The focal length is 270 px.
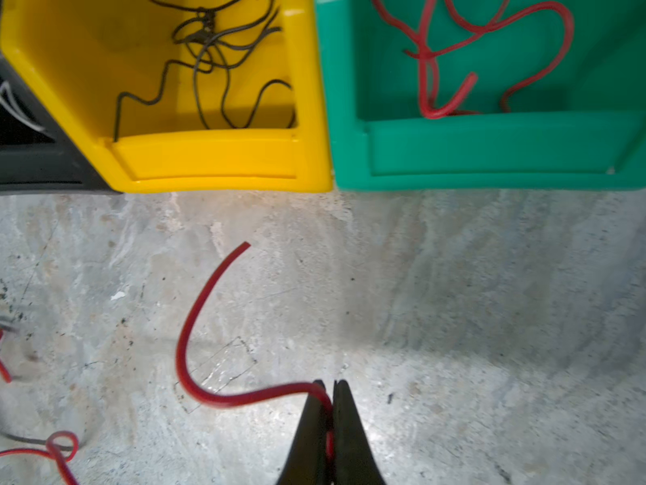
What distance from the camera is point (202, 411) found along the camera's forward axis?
0.545ft

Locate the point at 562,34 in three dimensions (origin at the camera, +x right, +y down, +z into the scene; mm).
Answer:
(116, -95, 128)

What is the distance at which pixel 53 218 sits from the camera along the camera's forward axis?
19.9 centimetres

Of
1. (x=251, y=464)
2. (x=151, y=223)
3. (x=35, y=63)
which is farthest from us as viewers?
(x=151, y=223)

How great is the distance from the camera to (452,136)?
0.100 meters

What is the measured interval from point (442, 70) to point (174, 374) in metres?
0.225

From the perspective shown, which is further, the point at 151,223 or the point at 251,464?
the point at 151,223

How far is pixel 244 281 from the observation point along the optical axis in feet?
0.539

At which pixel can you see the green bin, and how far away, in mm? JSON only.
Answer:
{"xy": [517, 146], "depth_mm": 99}

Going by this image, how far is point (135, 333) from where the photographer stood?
17.9 cm

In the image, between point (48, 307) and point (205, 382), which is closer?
point (205, 382)

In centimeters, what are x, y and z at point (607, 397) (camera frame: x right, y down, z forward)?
(13.0, 6.6, 12.3)

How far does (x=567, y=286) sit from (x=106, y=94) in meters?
0.237

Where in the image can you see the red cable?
(180, 357)

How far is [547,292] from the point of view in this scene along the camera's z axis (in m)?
0.130

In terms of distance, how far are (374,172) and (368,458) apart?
0.296 feet

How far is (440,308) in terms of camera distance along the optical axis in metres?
0.140

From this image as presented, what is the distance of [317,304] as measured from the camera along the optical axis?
154 mm
